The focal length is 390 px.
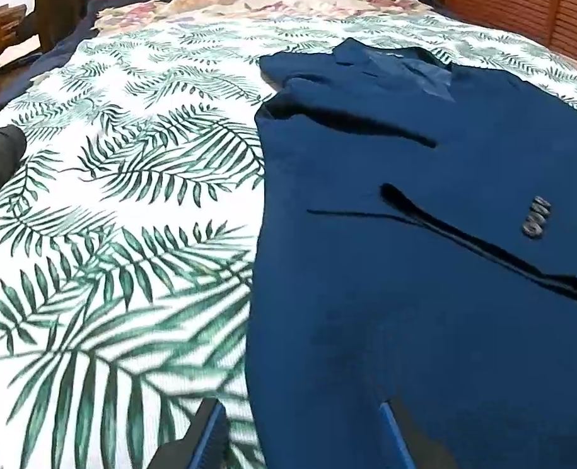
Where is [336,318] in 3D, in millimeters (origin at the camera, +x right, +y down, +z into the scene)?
(18, 32, 145)

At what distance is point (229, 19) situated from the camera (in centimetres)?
103.8

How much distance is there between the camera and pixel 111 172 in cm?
30.7

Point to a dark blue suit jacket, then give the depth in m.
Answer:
[464,281], 0.172 m

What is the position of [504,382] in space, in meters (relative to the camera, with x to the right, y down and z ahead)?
(0.082, 0.052, 0.122)

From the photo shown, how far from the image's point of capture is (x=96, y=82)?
0.526 meters

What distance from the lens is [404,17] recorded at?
1.034 m

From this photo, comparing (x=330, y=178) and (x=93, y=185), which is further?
(x=93, y=185)

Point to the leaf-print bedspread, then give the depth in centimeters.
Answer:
[105,243], 21.0 centimeters

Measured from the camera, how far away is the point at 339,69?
495 millimetres

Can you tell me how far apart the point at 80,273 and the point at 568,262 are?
280 mm

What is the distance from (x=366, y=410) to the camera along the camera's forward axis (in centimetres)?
11.4

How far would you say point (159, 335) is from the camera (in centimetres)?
14.4

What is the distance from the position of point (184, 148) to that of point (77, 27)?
136.2 cm

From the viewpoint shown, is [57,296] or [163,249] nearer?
[57,296]

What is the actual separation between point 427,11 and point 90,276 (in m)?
1.694

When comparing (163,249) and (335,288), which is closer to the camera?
(335,288)

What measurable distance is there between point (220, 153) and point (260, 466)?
25.3cm

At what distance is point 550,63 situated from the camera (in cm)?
68.4
